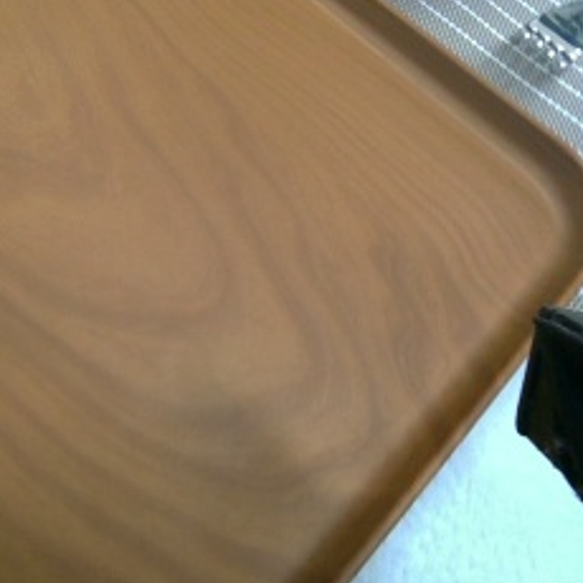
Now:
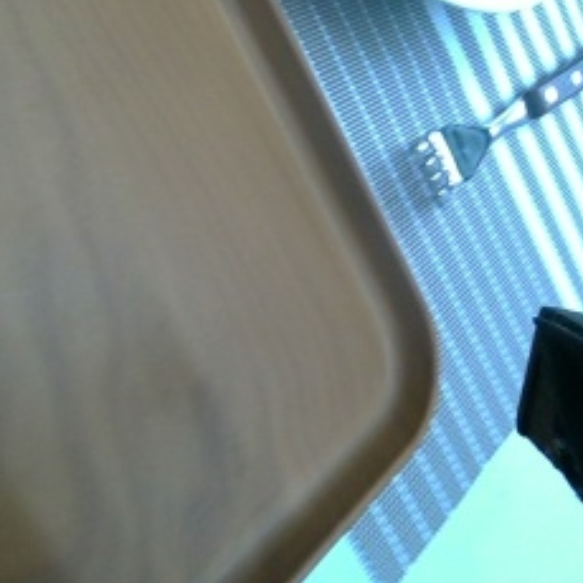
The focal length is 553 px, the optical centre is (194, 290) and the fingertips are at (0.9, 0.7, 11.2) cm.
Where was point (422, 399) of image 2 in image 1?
out of view
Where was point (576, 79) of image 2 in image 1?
out of view
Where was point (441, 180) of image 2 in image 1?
[557, 55]
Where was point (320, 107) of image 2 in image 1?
[411, 33]
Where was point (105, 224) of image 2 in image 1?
[268, 152]
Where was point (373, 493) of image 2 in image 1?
[563, 300]
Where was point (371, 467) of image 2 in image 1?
[555, 286]
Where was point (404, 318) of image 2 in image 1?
[551, 164]
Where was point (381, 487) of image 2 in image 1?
[570, 296]
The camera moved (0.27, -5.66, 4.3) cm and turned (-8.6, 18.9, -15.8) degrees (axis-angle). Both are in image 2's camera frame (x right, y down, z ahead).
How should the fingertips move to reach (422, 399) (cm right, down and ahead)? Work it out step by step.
In image 1: out of view, so can't triangulate
Depth ~ 16.9 cm
Right of the camera = (x - centre x) * depth / focal length = (422 - 194) * 16.9 / 553 = 7.0 cm
Down from the camera = (y - centre y) * depth / focal length = (399 - 290) * 16.9 / 553 = 3.3 cm
From the fingertips = (right, down, depth) - fingertips = (7.0, 3.3, 16.9) - (0.9, 0.7, 11.2) = (6.1, 2.6, 5.7) cm
Is that point where the fingertips would close? no
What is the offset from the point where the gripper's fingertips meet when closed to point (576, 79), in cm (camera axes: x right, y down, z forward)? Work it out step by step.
In image 1: out of view, so can't triangulate
Depth ~ 25.6 cm
Right of the camera ~ 17.9 cm
Down from the camera ~ -9.9 cm
From the fingertips = (right, down, depth) - fingertips = (17.9, -9.9, 25.6) - (0.9, 0.7, 11.2) = (17.0, -10.6, 14.4) cm
Is that point where the fingertips would close? no
